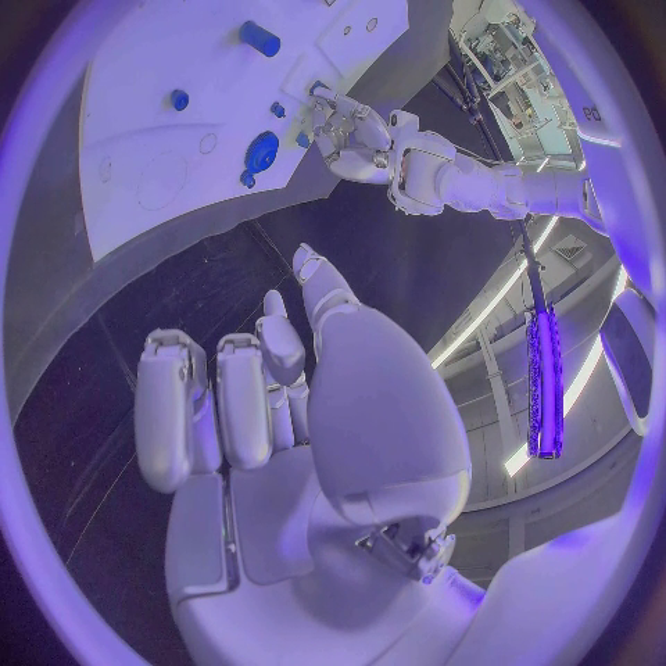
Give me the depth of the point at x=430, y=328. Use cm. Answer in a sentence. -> Relative to the camera, the point at x=430, y=328 sits at a depth of 121.9 centimeters.
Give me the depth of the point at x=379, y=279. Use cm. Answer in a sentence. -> Relative to the camera, the point at x=379, y=279 sits at a depth of 109.9 centimeters.
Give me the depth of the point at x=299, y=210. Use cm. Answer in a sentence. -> Relative to the camera, the point at x=299, y=210 sits at a depth of 93.9 centimeters.
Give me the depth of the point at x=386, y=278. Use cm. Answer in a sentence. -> Relative to the camera, the point at x=386, y=278 sits at a depth of 109.2 centimeters.
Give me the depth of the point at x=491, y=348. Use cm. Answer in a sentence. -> Relative to the camera, the point at x=491, y=348 sits at a depth of 211.4 centimeters.
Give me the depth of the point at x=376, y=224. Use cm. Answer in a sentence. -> Relative to the camera, the point at x=376, y=224 sits at a depth of 95.5 centimeters.
